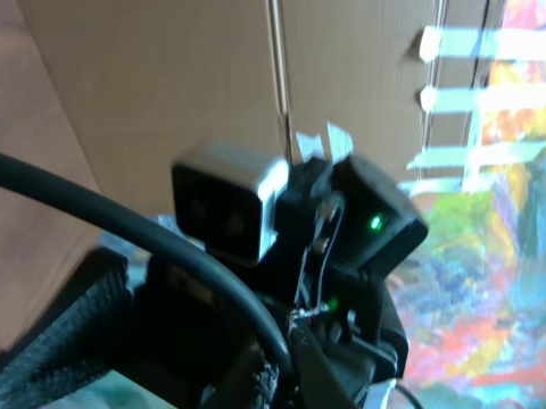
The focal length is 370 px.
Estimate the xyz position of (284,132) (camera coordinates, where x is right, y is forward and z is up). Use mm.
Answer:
(27, 808, 158)

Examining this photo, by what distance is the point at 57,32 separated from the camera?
2.206ft

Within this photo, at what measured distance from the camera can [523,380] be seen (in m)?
1.432

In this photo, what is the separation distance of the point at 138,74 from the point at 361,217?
64.7 centimetres

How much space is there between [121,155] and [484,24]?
0.782 meters

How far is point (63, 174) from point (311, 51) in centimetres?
53.2

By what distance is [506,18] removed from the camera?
687 mm

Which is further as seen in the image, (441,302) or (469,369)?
(469,369)

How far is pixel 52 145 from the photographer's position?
2.284ft

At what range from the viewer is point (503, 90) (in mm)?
768

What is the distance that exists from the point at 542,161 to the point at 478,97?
0.270 metres

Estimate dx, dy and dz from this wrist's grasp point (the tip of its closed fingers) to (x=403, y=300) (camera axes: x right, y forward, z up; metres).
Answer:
(0.404, 1.040, -0.266)

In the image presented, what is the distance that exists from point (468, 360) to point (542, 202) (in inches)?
27.97

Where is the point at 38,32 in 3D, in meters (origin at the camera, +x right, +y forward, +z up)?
(-0.419, 0.670, 0.308)

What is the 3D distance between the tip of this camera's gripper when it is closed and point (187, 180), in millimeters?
76

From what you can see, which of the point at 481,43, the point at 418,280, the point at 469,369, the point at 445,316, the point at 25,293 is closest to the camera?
the point at 25,293

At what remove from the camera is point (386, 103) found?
2.549 feet

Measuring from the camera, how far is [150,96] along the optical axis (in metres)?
0.746

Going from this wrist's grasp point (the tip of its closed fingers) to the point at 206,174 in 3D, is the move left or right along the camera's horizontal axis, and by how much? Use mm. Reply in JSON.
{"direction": "left", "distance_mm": 27}

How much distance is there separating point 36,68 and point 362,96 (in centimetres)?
61.8

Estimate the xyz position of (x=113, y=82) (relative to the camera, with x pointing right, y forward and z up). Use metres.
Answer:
(-0.310, 0.727, 0.238)

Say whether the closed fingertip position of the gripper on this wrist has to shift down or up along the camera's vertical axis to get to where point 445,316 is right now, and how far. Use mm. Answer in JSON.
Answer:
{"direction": "down", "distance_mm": 335}

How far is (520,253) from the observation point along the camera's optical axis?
3.427 ft

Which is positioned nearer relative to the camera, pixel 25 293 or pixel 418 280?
pixel 25 293

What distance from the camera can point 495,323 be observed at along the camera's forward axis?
122.3 cm

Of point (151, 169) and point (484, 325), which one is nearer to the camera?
point (151, 169)

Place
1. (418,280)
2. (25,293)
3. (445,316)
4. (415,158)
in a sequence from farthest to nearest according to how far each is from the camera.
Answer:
(445,316) > (418,280) > (415,158) > (25,293)
